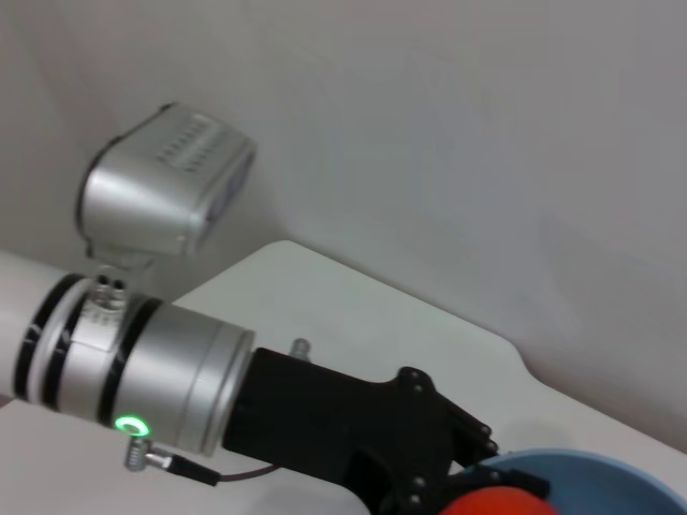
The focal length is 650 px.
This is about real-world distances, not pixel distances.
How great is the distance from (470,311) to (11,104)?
1.115 m

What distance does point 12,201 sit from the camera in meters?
1.378

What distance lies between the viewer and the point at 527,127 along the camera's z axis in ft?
1.382

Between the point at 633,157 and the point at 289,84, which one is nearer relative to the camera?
the point at 633,157

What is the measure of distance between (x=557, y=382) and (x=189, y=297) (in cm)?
43.1

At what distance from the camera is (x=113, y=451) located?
0.573 meters

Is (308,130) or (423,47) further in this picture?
(308,130)

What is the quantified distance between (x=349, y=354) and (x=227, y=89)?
0.340 m

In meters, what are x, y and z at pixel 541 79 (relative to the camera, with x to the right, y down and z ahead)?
(0.115, -0.108, 0.395)

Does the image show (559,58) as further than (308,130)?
No

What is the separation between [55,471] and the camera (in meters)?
0.572

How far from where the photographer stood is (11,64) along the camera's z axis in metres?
1.260

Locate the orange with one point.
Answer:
(505, 502)

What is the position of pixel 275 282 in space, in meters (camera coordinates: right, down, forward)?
(-0.086, 0.027, 0.738)

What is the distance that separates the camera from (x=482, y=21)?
0.407 meters

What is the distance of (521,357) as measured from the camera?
0.554 metres

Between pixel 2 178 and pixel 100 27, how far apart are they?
0.575 m

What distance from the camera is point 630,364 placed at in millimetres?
460
